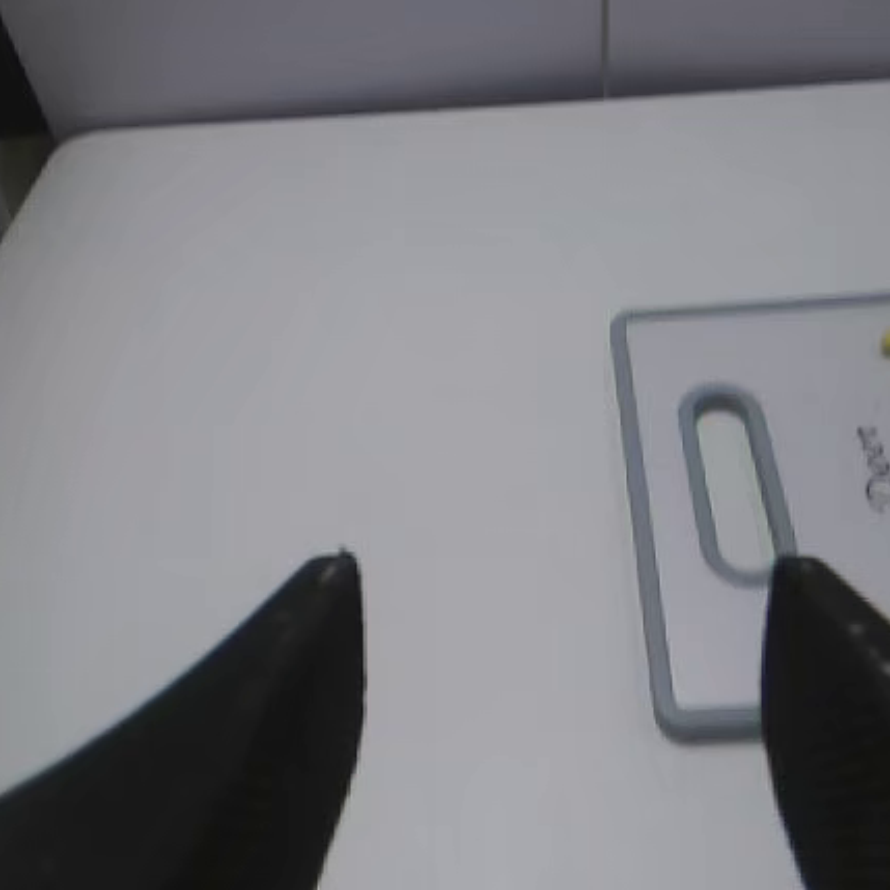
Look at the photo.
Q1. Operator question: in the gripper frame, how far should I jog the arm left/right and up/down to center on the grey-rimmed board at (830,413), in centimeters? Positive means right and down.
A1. [13.4, 12.2]

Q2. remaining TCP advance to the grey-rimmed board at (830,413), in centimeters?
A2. 35.0

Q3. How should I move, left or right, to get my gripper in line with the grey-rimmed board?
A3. right

